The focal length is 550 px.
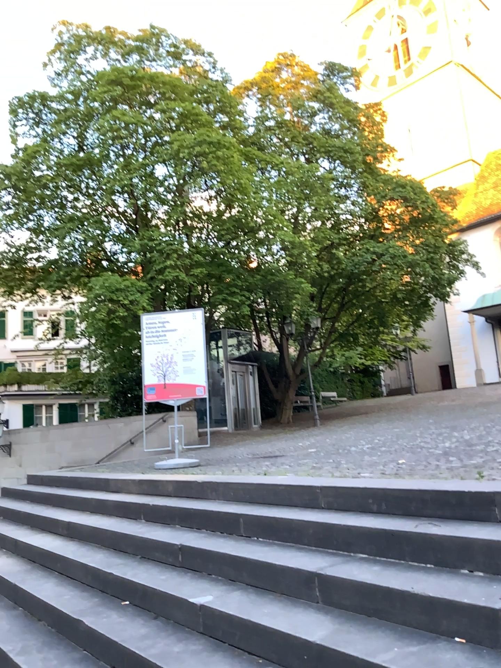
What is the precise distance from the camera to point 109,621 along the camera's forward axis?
3.09 metres

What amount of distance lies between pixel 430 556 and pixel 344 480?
974 mm

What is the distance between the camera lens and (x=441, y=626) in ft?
6.91

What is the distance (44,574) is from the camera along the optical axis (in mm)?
4273

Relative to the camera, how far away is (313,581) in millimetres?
2619

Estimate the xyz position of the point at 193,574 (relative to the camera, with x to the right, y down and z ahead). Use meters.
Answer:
(-0.34, 1.48, 3.32)

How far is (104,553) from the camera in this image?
416 centimetres

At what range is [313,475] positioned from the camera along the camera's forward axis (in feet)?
13.0

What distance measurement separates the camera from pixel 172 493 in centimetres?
482

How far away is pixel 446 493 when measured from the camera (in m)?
2.80

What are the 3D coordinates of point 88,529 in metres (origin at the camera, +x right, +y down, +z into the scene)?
(-1.35, 1.71, 4.67)

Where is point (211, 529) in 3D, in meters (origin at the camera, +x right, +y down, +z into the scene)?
(-0.27, 1.43, 3.92)

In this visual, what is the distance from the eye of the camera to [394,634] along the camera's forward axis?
2.14 m

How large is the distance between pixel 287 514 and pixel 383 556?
0.77m
